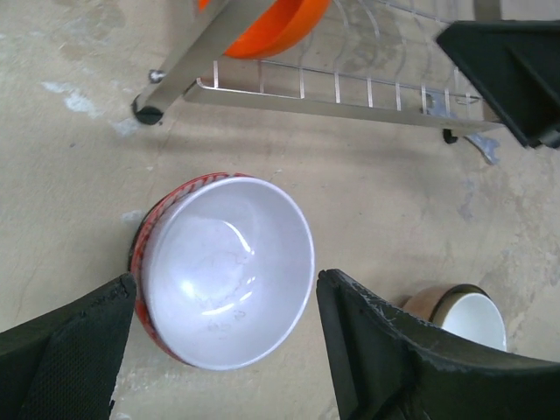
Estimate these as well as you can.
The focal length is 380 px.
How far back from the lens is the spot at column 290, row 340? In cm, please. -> Roughly 34.3 centimeters.
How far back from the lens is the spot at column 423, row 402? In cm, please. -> Roughly 7.0 centimeters.
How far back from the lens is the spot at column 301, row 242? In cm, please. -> Roughly 24.4 centimeters.
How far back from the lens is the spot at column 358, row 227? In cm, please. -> Roughly 39.7 centimeters.
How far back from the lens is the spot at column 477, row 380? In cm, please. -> Roughly 5.4 centimeters.
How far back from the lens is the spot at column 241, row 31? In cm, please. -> Roughly 17.1 centimeters.
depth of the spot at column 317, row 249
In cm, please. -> Roughly 36.6 centimeters from the viewpoint.
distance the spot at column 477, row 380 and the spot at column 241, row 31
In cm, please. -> Approximately 16.4 centimeters.
